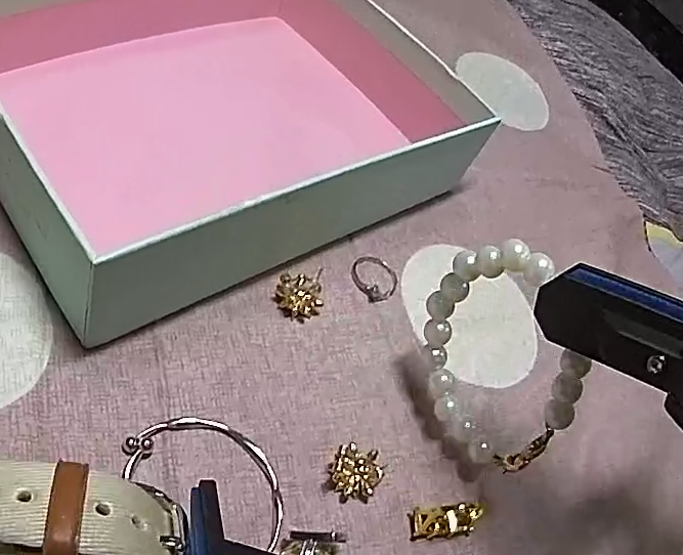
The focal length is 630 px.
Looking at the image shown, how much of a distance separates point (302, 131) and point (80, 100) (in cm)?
10.3

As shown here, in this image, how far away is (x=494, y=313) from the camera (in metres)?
0.270

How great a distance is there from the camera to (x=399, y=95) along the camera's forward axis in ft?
1.019

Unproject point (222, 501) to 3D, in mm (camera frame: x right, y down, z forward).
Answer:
(-34, 67, 176)

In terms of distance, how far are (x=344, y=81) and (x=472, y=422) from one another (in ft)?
0.632

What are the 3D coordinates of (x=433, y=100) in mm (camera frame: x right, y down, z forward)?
(48, -85, 297)

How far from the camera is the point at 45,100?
0.799 feet

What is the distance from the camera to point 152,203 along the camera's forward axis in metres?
0.235

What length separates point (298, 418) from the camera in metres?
0.205

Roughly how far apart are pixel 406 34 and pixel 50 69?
0.169 meters

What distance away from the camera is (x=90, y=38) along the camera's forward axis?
0.268 m

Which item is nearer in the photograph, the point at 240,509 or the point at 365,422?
the point at 240,509

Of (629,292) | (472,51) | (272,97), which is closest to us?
(629,292)

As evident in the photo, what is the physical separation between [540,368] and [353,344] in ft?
0.292

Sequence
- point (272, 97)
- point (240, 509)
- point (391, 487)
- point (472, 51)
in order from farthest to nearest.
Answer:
point (472, 51) → point (272, 97) → point (391, 487) → point (240, 509)

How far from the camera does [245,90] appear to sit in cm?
29.6

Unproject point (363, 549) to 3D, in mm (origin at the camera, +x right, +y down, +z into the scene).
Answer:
(10, 85, 187)

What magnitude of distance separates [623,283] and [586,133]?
0.261 metres

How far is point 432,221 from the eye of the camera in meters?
0.291

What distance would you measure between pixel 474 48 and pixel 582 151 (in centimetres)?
9.9

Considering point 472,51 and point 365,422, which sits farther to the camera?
point 472,51

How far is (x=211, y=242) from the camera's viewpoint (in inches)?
7.38

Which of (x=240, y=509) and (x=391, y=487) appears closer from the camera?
(x=240, y=509)
